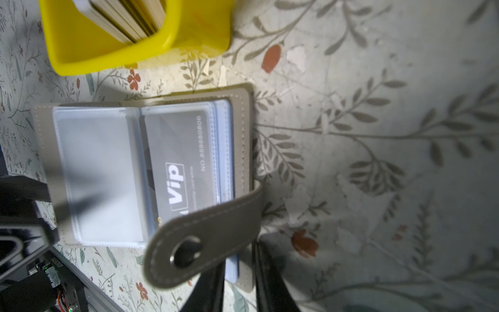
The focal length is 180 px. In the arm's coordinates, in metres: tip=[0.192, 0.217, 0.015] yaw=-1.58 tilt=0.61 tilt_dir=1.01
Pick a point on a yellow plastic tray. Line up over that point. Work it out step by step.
Yellow plastic tray: pixel (84, 50)
Going straight down, the gripper lands at: (240, 249)
Error right in the picture: about -0.081 m
Error up in the picture: about 0.101 m
Picture right, in the arm's axes = (cos(yaw), sin(yaw)) = (cos(-1.58), sin(-1.58)) = (-0.009, -1.000)
Picture up, in the arm's axes = (-sin(yaw), cos(yaw)) = (1.000, -0.009)
Move = error right * picture right + error up * picture up = -0.081 * (-0.009, -1.000) + 0.101 * (1.000, -0.009) = (0.102, 0.080) m
Goal = tip + move = (0.192, 0.217) + (0.102, 0.080) = (0.294, 0.297) m
Distance to move = sqrt(0.102^2 + 0.080^2) = 0.130 m
Already lined up (within 0.02 m)? 0.130 >= 0.02, so no
